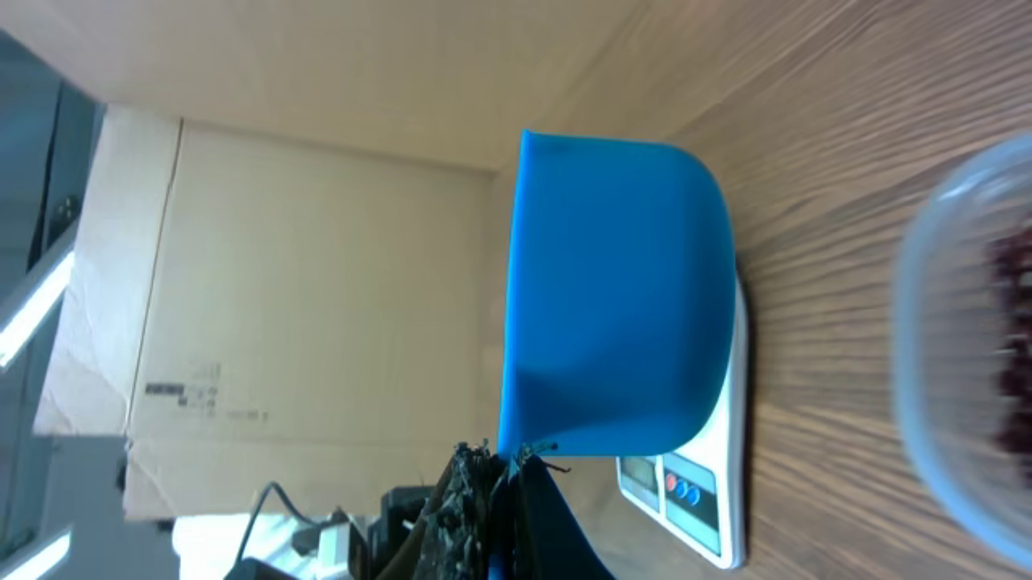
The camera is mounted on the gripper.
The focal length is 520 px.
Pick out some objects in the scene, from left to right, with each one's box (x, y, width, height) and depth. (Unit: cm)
1. cardboard box: [0, 0, 647, 171]; 75.5 cm
2. cardboard box: [35, 106, 458, 413]; 104.2 cm
3. white kitchen scale: [616, 284, 134, 285]; 34.8 cm
4. clear plastic bowl: [892, 134, 140, 435]; 16.3 cm
5. dark red beans: [987, 218, 45, 269]; 15.9 cm

